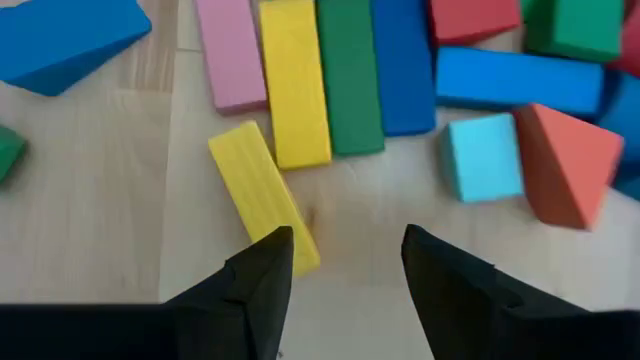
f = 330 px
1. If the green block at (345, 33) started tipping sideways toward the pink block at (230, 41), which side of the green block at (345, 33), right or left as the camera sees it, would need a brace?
left
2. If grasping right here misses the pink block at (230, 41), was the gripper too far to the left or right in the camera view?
right
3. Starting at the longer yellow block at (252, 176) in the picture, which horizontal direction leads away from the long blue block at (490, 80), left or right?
left
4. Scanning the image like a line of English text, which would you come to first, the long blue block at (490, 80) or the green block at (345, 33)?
the green block
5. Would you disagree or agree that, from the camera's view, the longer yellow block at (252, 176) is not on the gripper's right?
agree
